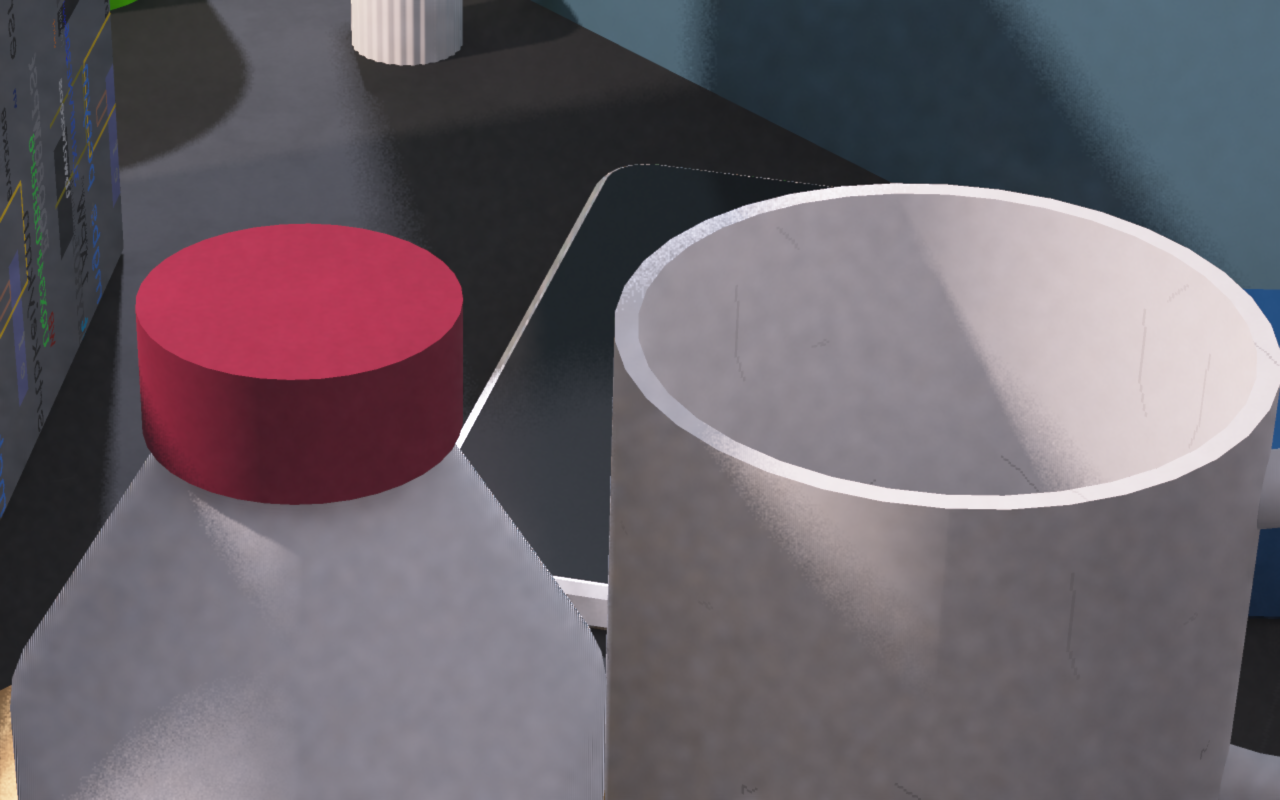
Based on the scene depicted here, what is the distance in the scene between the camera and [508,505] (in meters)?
0.529

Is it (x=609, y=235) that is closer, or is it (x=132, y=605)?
(x=132, y=605)

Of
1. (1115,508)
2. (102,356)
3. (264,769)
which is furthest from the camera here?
(102,356)

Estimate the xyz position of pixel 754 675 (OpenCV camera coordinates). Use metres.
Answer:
(0.014, 0.034, 0.414)

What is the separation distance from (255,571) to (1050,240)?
0.599ft

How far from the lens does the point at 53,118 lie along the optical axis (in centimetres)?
55.4

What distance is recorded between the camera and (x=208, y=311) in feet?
1.013

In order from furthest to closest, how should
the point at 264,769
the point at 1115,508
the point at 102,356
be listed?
the point at 102,356, the point at 1115,508, the point at 264,769

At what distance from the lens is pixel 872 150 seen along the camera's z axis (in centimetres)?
65.0

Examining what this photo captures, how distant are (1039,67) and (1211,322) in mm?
171

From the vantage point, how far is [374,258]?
319 millimetres

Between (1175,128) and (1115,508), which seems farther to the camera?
(1175,128)

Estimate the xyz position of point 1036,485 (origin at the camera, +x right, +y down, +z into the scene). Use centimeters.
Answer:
(5.6, 1.2, 48.1)

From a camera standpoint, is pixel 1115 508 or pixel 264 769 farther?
pixel 1115 508

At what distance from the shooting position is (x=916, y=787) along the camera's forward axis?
16.27 inches

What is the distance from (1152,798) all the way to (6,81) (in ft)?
0.698

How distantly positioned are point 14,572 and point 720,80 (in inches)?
8.34

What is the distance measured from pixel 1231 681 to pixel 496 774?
0.149m

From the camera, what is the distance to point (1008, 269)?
467mm

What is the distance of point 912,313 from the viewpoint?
472mm

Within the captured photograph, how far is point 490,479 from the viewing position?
535 mm

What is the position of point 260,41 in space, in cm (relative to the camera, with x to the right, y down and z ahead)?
(-7.8, -7.4, 69.7)

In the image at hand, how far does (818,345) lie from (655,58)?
230 millimetres
